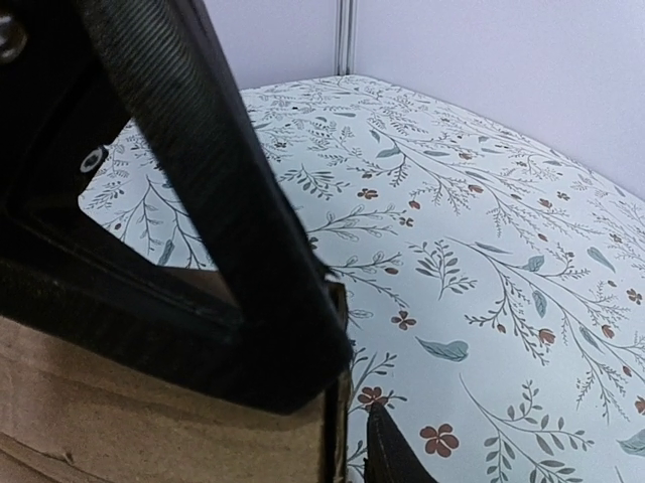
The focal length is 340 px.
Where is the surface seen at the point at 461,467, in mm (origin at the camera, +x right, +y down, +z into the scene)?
(57, 95, 114)

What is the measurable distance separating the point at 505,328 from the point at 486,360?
0.03m

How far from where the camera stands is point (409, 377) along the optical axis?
15.0cm

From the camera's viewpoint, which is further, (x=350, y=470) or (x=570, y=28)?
(x=570, y=28)

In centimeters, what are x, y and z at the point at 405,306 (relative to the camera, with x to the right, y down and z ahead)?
(4.6, 3.7, 18.6)

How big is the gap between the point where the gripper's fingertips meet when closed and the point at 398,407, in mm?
60

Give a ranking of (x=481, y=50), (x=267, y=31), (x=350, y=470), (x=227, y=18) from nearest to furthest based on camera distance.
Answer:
(x=350, y=470) < (x=481, y=50) < (x=227, y=18) < (x=267, y=31)

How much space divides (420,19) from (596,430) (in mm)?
623

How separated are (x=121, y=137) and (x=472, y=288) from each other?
444mm

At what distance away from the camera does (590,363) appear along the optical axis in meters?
0.15

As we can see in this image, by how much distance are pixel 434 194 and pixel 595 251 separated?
5.97 inches

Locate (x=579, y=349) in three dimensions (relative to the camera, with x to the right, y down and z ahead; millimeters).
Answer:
(150, 65, 156)

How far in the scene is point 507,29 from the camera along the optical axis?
39.1 cm

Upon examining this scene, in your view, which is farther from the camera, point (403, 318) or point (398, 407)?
point (403, 318)

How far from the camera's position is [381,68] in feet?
2.07

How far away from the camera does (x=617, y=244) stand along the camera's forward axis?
0.23 m

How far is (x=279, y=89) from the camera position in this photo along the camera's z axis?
55.7cm

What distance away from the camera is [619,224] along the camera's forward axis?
0.854ft

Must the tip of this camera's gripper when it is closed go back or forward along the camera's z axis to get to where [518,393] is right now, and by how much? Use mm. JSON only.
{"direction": "forward", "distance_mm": 46}

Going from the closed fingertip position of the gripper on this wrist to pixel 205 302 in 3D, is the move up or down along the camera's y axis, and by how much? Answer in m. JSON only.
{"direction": "up", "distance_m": 0.043}

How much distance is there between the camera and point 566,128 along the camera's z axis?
0.38m

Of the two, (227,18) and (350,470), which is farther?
(227,18)

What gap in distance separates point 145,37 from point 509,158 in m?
0.41

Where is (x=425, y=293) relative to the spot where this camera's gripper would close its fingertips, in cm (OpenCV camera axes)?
(5.8, -2.1, 10.0)

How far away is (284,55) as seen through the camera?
2.026 ft

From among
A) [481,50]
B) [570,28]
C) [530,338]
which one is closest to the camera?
[530,338]

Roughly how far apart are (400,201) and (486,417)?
180mm
